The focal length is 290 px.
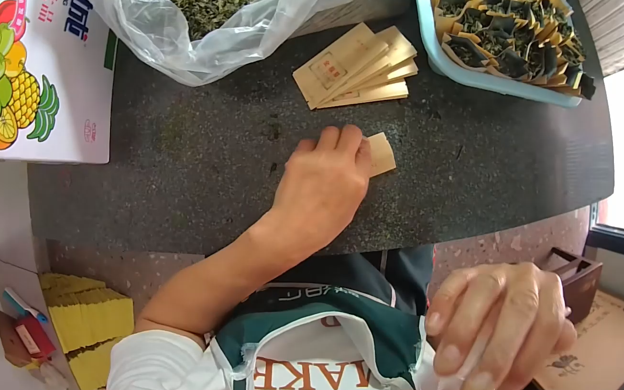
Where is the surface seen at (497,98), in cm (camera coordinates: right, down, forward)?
(25.5, -11.4, 31.9)

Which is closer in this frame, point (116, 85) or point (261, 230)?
point (261, 230)

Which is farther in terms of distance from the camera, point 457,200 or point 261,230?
point 457,200

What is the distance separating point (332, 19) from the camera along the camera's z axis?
0.871ft

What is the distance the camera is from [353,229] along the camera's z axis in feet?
1.13

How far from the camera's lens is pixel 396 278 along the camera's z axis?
442 millimetres

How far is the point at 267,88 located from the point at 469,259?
112.8 centimetres

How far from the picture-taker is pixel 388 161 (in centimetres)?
32.9

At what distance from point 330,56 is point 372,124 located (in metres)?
0.10

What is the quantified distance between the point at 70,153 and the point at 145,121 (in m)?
0.12

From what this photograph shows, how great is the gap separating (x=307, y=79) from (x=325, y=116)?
0.164 feet

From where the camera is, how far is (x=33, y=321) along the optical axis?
2.391 ft

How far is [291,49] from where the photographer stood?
0.33 meters

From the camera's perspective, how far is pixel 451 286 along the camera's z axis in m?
0.15

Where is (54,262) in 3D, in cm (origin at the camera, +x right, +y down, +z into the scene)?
(-147.0, 48.3, 120.1)

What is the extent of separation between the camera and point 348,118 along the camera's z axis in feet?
1.10

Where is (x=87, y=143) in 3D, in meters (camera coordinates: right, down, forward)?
(-0.291, -0.058, 0.296)

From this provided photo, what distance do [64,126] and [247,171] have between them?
0.781 ft

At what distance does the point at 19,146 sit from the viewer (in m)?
0.18

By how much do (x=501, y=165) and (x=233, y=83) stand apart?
368 millimetres
